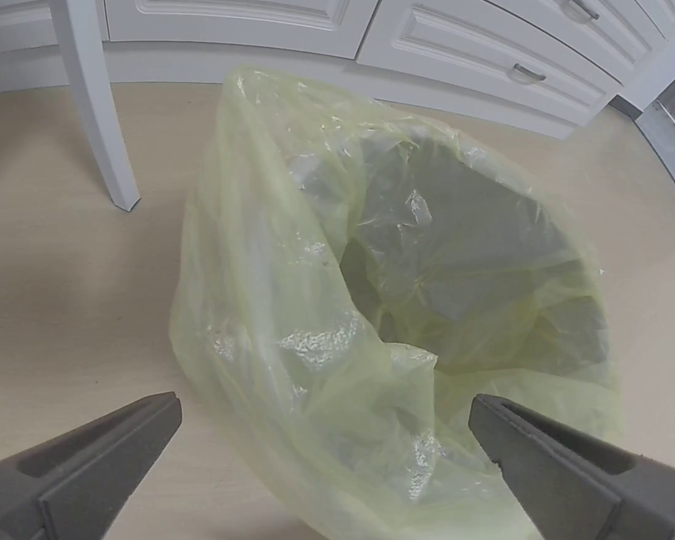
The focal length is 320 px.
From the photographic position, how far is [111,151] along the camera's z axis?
0.26m

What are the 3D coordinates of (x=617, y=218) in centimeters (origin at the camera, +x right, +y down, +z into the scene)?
(86.5, -14.2, 79.7)

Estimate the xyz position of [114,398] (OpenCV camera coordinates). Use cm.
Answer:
(-21.9, 13.2, 26.7)

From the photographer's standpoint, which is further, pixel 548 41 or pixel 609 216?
pixel 609 216

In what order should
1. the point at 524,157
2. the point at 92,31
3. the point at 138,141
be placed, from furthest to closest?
1. the point at 524,157
2. the point at 138,141
3. the point at 92,31

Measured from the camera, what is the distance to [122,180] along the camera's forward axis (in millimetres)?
302

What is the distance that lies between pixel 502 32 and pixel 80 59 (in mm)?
658

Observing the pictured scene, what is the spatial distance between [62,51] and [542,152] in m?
1.00

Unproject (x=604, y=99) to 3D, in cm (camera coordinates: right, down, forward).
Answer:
(77.0, -46.7, 68.1)

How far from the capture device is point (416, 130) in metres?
0.17

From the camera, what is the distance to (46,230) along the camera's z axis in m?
0.30

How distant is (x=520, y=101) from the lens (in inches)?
25.84

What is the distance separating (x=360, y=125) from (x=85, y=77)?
0.732 feet

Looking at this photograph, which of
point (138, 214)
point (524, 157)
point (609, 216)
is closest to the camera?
point (138, 214)

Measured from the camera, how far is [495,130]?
2.359ft

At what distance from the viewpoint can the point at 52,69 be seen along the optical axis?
1.125ft

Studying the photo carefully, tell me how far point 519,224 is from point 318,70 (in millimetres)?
471

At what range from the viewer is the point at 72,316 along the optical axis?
280mm

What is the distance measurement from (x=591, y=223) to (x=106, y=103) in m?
1.00

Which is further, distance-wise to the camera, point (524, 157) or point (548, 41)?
point (524, 157)

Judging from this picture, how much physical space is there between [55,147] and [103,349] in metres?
0.30

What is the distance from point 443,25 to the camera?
449 millimetres
